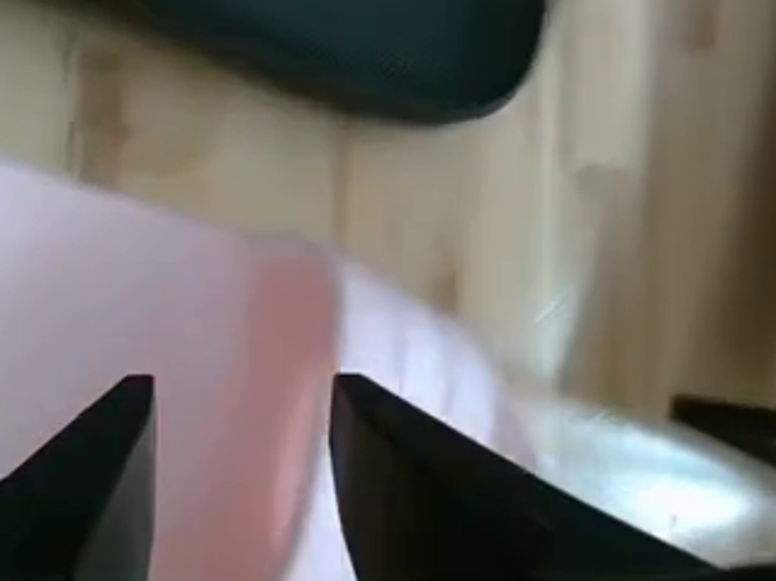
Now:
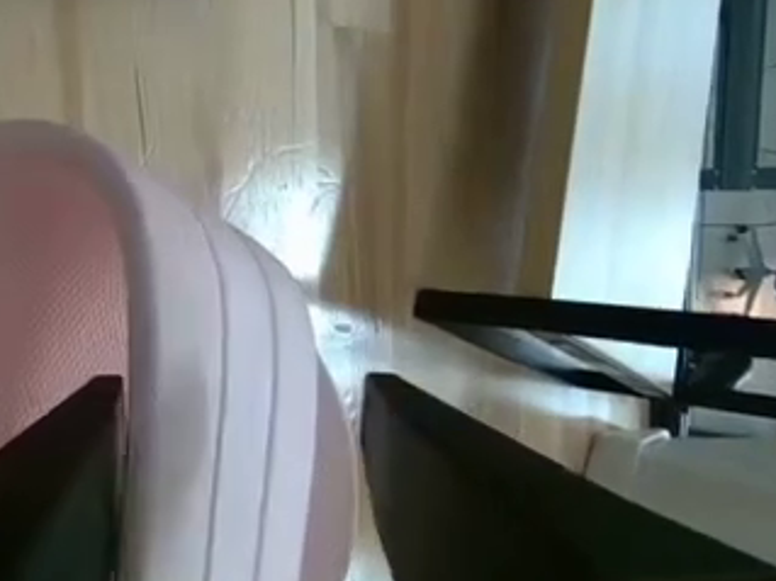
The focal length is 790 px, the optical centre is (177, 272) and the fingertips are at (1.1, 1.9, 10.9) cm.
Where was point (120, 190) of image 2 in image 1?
[335, 286]
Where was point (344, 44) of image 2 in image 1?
[588, 181]
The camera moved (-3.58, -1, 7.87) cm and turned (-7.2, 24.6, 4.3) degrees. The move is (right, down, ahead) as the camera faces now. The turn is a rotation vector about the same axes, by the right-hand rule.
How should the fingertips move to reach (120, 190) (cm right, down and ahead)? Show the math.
Same point in image 1: (335, 286)
Lens distortion: small
Without the rotation = (335, 286) rotated by (7.2, -24.6, -4.3) degrees = (-13, 186)
Disparity in x = -13 − 120 = -133 px
Pixels from centre = -13 − 177 = -190 px
Depth = (focal length × move right − pixels from centre × move ahead) ÷ disparity = (790 × (-3.58) − (-190) × 7.87) ÷ (-133) = (-2828.2 − (-1495.3)) ÷ (-133) = -1332.9 ÷ (-133) = 10.0 cm
Right of the camera = (x − centre x) × depth ÷ focal length = (120 − 177) × 10.0 ÷ 790 = -0.7 cm
Down from the camera = (y − centre y) × depth ÷ focal length = (190 − 272) × 10.0 ÷ 790 = -1.0 cm
Offset = (right, down, depth) − fingertips = (-0.7, -1.0, 10.0) − (1.1, 1.9, 10.9) = (-1.8, -2.9, -0.9) cm
Between the fingers? no
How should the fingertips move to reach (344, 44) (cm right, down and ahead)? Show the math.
Same point in image 1: (588, 181)
Lens distortion: small
Without the rotation = (588, 181) rotated by (7.2, -24.6, -4.3) degrees = (211, 77)
Disparity in x = 211 − 344 = -133 px
Pixels from centre = 211 − 177 = 34 px
Depth = (focal length × move right − pixels from centre × move ahead) ÷ disparity = (790 × (-3.58) − 34 × 7.87) ÷ (-133) = (-2828.2 − 267.58) ÷ (-133) = -3095.78 ÷ (-133) = 23.3 cm
Right of the camera = (x − centre x) × depth ÷ focal length = (344 − 177) × 23.3 ÷ 790 = 4.9 cm
Down from the camera = (y − centre y) × depth ÷ focal length = (44 − 272) × 23.3 ÷ 790 = -6.7 cm
Offset = (right, down, depth) − fingertips = (4.9, -6.7, 23.3) − (1.1, 1.9, 10.9) = (3.8, -8.6, 12.4) cm
Between the fingers? no
